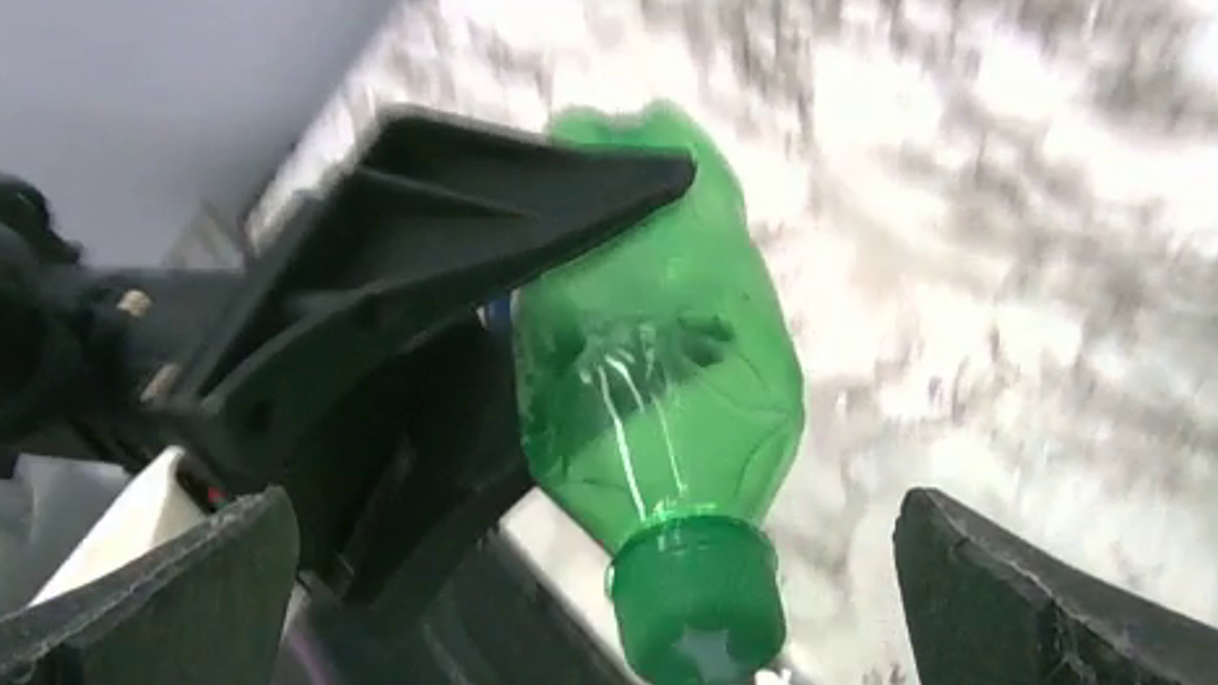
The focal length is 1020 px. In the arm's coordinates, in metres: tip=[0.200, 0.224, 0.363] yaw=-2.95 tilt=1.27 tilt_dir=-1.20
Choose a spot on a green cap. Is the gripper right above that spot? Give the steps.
Green cap: pixel (696, 595)
Going straight down, the gripper lands at: (704, 554)
Gap right in the image ~ -0.002 m
Gap up in the image ~ -0.008 m
Image right, in the arm's axes = (cos(yaw), sin(yaw)) = (cos(-2.95), sin(-2.95)) = (-0.982, -0.190)
Image up, in the arm's axes = (-sin(yaw), cos(yaw)) = (0.190, -0.982)
Move = gap right * image right + gap up * image up = -0.002 * (-0.982, -0.190) + (-0.008) * (0.190, -0.982) = (0.000, 0.008) m
New position = tip + move = (0.200, 0.224) + (0.000, 0.008) = (0.200, 0.232) m
Distance to move = sqrt(0.000**2 + 0.008**2) = 0.008 m
Lined up (within 0.02 m)? 0.008 < 0.02, so yes
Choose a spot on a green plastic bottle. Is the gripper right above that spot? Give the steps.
Green plastic bottle: pixel (657, 360)
Going straight down, the gripper lands at: (704, 554)
Gap right in the image ~ -0.013 m
Gap up in the image ~ 0.041 m
Image right, in the arm's axes = (cos(yaw), sin(yaw)) = (cos(-2.95), sin(-2.95)) = (-0.982, -0.190)
Image up, in the arm's axes = (-sin(yaw), cos(yaw)) = (0.190, -0.982)
Move = gap right * image right + gap up * image up = -0.013 * (-0.982, -0.190) + 0.041 * (0.190, -0.982) = (0.021, -0.038) m
New position = tip + move = (0.200, 0.224) + (0.021, -0.038) = (0.221, 0.186) m
Distance to move = sqrt(0.021**2 + (-0.038)**2) = 0.043 m
Lined up (within 0.02 m)? 0.043 >= 0.02, so no
